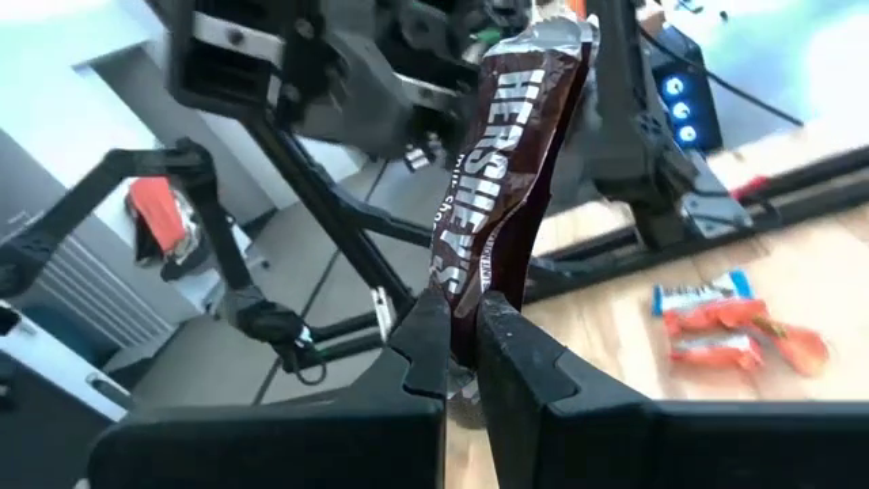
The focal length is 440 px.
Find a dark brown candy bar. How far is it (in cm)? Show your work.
Position in the image: (535, 65)
Edge pixels: (454, 173), (547, 200)
Size in the image = √((547 - 454)² + (200 - 173)²) = 97 px
True size ≈ 2.3 cm
Depth = focal length × true size / size in the image = 440 × 2.3 / 97 = 10.4 cm
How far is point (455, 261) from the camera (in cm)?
10.3
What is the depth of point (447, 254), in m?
0.104
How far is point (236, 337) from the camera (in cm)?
311.0
